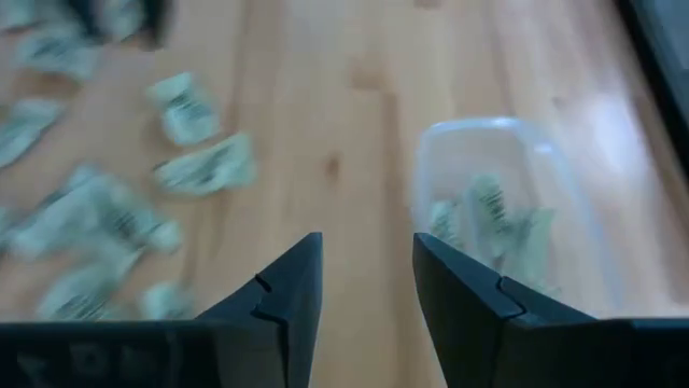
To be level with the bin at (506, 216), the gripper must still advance 4.2 in.
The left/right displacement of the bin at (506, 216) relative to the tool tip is 3.7 in to the right.
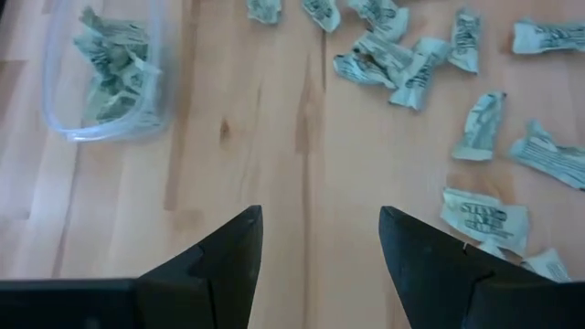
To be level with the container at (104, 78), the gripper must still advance 6.0 in.
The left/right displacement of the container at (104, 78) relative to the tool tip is 6.5 in to the left.
